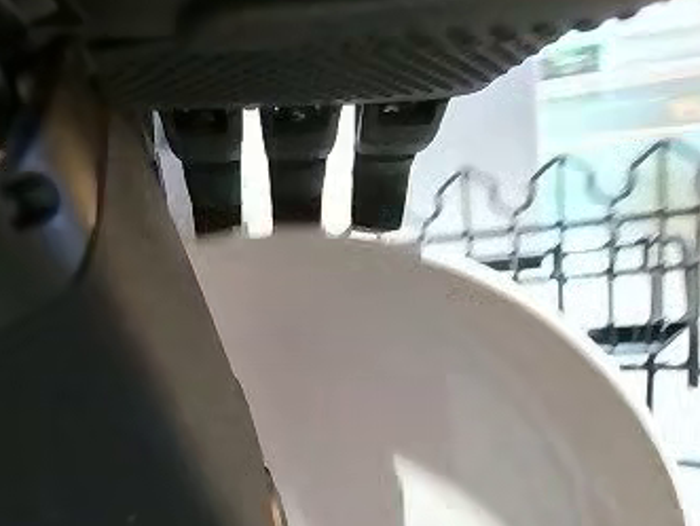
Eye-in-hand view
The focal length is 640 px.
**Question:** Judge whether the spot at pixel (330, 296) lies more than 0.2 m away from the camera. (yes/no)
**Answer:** no

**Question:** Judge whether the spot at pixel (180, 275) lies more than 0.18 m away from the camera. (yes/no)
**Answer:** no

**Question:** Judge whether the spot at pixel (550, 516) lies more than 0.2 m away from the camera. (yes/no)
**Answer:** no

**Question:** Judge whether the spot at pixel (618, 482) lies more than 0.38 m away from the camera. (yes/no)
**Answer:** no

